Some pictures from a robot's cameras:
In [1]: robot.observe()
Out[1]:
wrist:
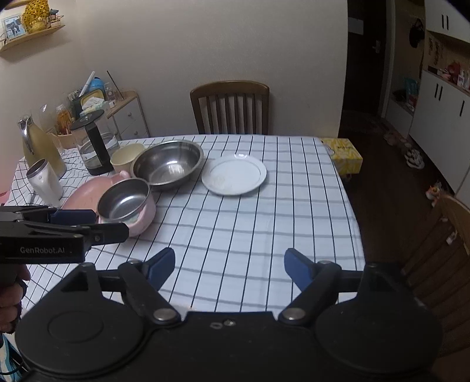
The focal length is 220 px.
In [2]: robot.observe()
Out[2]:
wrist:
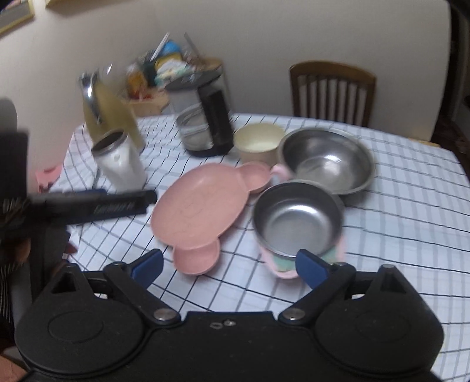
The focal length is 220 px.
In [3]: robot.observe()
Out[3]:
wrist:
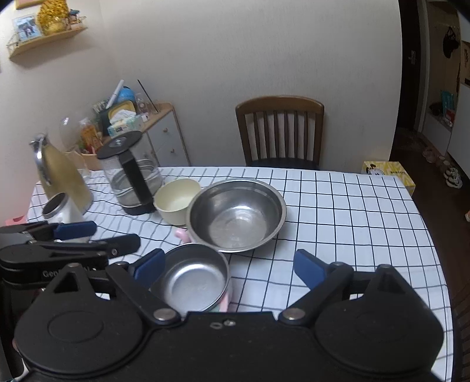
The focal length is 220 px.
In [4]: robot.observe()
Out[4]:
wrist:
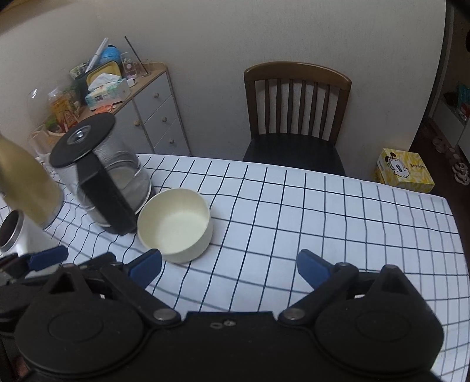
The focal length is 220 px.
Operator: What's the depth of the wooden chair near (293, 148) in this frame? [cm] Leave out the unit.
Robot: 93.6
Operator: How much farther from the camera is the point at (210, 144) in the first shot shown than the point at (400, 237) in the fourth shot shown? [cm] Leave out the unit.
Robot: 35.9
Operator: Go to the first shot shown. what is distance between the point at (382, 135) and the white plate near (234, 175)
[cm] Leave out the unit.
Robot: 248.5
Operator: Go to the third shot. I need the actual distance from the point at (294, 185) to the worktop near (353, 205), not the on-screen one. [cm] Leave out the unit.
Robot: 15.1
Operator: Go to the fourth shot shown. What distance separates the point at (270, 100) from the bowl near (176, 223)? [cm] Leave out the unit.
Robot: 78.3
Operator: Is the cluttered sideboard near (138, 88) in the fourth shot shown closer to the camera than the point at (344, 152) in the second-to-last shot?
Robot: Yes.
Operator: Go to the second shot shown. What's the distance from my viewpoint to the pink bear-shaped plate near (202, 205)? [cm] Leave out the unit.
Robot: 40.4
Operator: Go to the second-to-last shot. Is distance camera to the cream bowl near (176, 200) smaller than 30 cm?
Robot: No.
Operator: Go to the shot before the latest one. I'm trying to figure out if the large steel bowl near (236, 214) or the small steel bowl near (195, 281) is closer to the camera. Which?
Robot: small steel bowl
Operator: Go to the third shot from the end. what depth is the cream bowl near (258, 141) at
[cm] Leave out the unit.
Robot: 48.4
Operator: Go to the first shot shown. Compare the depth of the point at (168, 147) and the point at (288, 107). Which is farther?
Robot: point at (288, 107)
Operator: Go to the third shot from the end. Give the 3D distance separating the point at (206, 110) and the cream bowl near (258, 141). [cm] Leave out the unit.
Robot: 14.5
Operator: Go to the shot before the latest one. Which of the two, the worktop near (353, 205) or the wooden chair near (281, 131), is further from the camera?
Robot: wooden chair
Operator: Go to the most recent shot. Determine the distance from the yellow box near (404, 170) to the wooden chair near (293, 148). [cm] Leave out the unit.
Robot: 58.0
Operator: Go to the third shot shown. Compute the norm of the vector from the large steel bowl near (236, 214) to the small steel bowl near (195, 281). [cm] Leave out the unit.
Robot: 18.2
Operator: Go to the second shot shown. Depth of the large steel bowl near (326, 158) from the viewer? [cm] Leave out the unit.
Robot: 42.3
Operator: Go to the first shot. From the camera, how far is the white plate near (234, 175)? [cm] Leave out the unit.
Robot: 53.2
